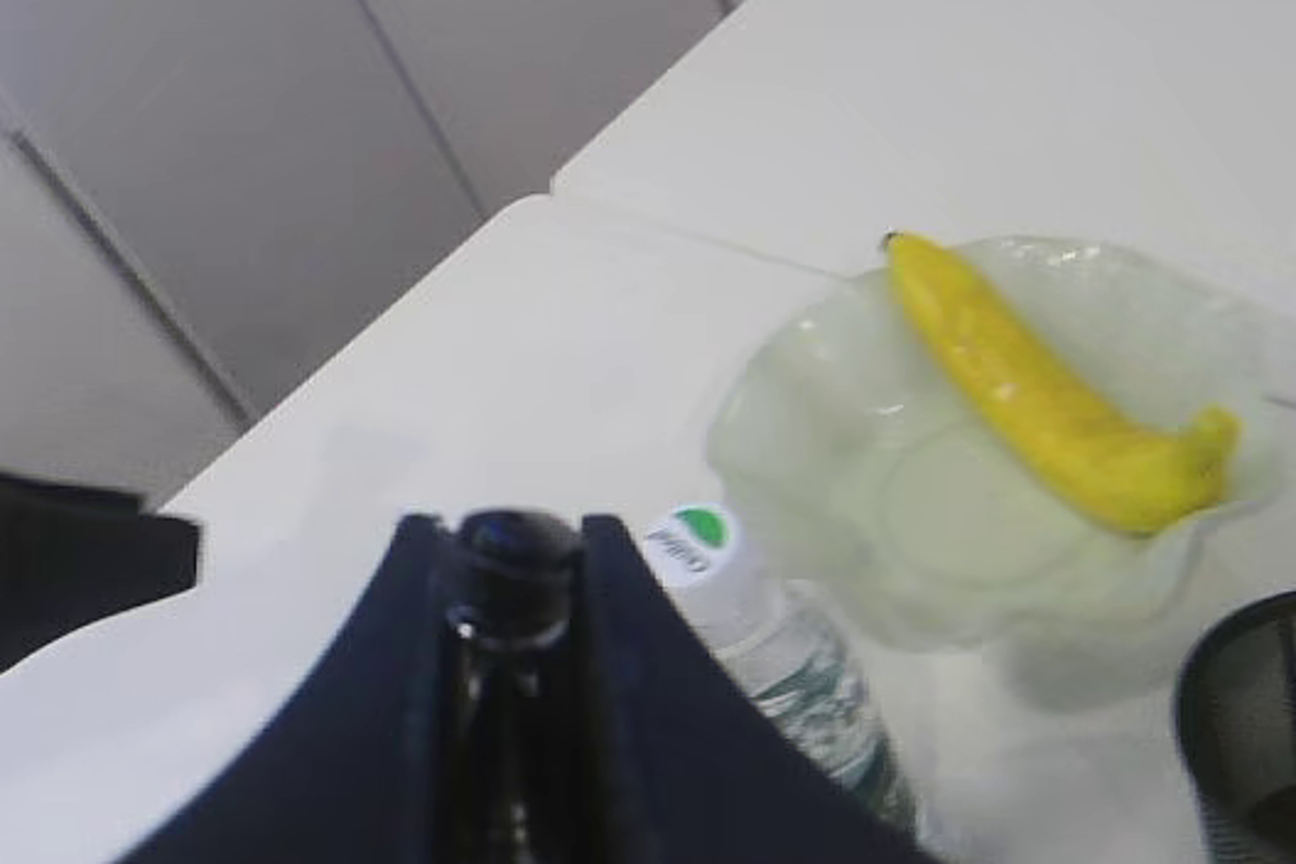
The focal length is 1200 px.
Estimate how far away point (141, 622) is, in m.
0.748
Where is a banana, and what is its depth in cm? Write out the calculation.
Position in the image: (1041, 396)
Edges: (901, 314), (1219, 500)
Size in the image = √((1219 − 901)² + (500 − 314)²) = 368 px
Real size ≈ 16.3 cm
Depth = focal length × real size / size in the image = 1200 × 16.3 / 368 = 53.2 cm
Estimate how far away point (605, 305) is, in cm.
77.3
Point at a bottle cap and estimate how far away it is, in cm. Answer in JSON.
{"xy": [693, 543], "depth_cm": 34.3}
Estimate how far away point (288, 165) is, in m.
1.433
